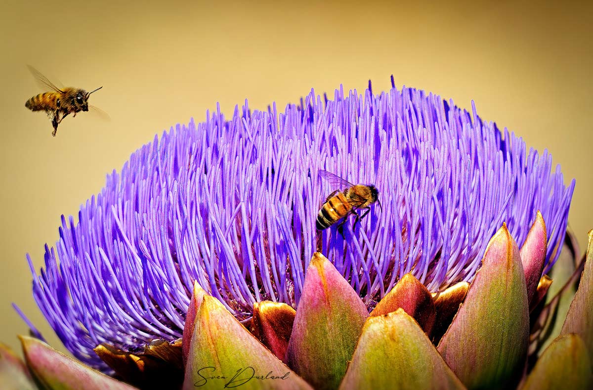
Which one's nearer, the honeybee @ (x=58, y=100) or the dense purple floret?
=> The dense purple floret.
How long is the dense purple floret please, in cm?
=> Looks like 8 cm.
